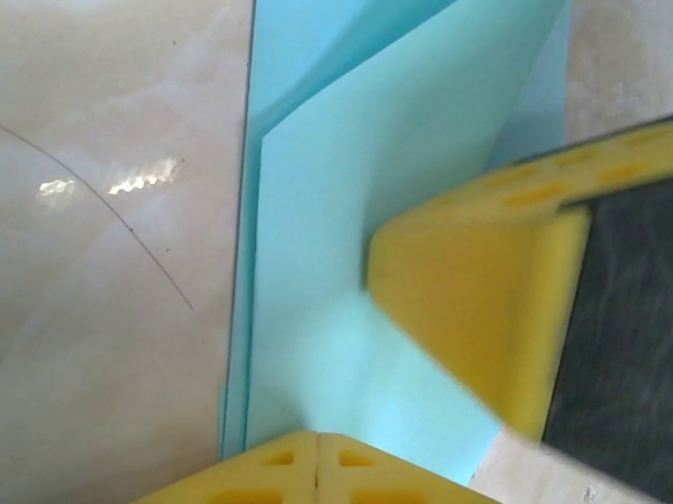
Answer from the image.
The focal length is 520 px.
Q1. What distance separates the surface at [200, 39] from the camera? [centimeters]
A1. About 7.5 cm

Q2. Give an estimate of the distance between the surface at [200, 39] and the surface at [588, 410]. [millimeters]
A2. About 73 mm

